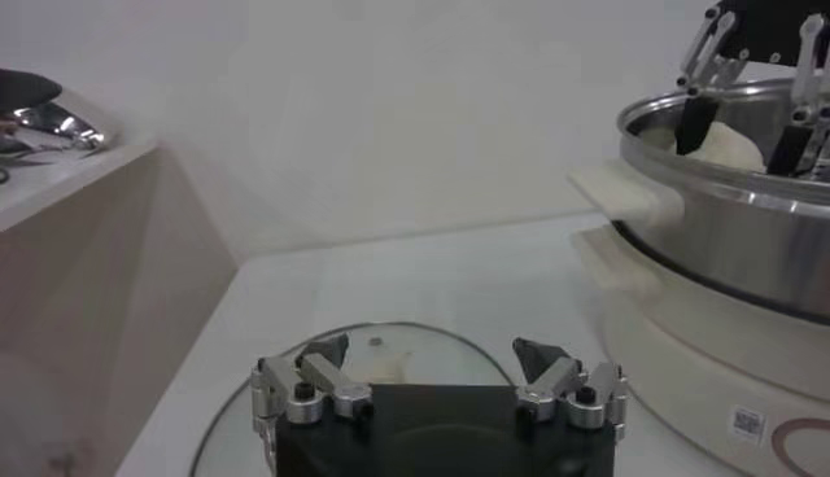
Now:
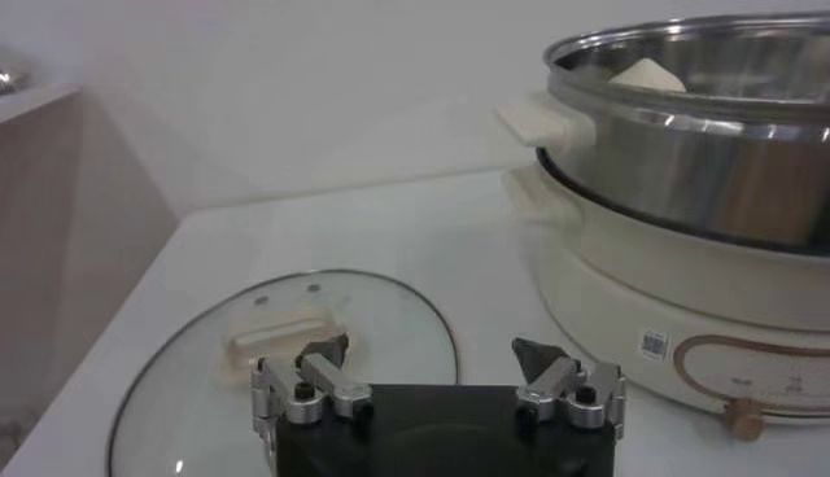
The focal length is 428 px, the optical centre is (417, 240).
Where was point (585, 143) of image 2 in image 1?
[672, 219]
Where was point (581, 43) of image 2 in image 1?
[653, 105]
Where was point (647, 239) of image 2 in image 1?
[741, 316]
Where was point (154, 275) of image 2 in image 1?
[220, 322]
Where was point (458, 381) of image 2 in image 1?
hidden
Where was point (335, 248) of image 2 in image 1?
[393, 299]
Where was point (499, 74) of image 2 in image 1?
[554, 127]
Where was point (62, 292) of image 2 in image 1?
[127, 330]
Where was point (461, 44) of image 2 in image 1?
[516, 99]
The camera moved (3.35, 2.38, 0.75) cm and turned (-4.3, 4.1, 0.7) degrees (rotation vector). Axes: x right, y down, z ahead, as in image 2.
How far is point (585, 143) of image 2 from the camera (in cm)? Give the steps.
In image 1: (672, 219)
Lens distortion: small
With the camera's turn undone = (672, 219) rotated by (4.3, -4.1, -0.7) degrees = (633, 185)
Parallax in x = 633 - 585 = 48 px
Pixels from centre = 633 - 417 = 216 px
Depth = (focal length * move right - pixels from centre * move ahead) / parallax = (428 * 3.35 - 216 * 0.75) / 48 = (1433.8 - 162) / 48 = 1271.8 / 48 = 26.5 cm
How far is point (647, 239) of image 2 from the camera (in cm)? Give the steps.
In image 1: (741, 316)
Lens distortion: small
With the camera's turn undone = (741, 316) rotated by (4.3, -4.1, -0.7) degrees = (693, 277)
Parallax in x = 693 - 647 = 46 px
Pixels from centre = 693 - 417 = 276 px
Depth = (focal length * move right - pixels from centre * move ahead) / parallax = (428 * 3.35 - 276 * 0.75) / 46 = (1433.8 - 207) / 46 = 1226.8 / 46 = 26.7 cm
